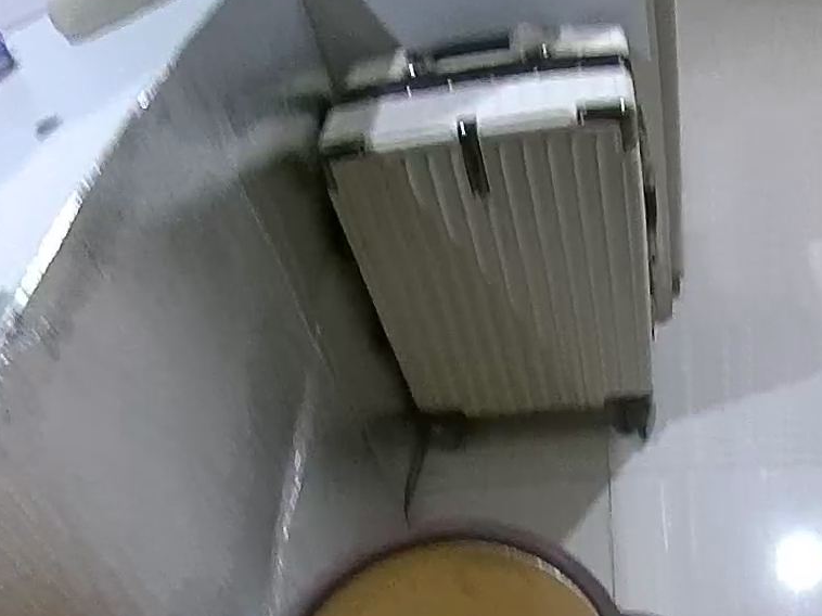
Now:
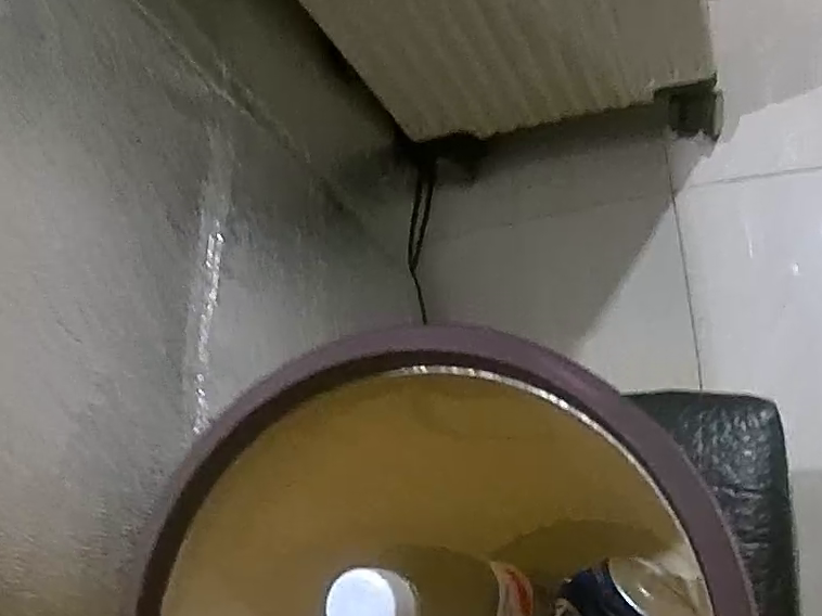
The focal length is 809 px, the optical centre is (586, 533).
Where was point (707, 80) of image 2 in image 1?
[645, 394]
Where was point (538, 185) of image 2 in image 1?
[508, 459]
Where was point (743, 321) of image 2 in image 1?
[652, 578]
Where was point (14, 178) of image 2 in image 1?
[207, 372]
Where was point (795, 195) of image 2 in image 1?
[701, 486]
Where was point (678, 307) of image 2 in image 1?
[604, 564]
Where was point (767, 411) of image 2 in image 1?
out of view
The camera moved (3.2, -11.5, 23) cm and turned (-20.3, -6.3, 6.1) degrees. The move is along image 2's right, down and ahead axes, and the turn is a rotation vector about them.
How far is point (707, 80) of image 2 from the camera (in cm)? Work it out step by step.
Match in image 1: (645, 394)
Lens distortion: too large to triangulate
Depth ≈ 73.2 cm
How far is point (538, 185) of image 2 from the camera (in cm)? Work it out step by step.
Match in image 1: (508, 459)
Lens distortion: too large to triangulate
Depth ≈ 83.9 cm
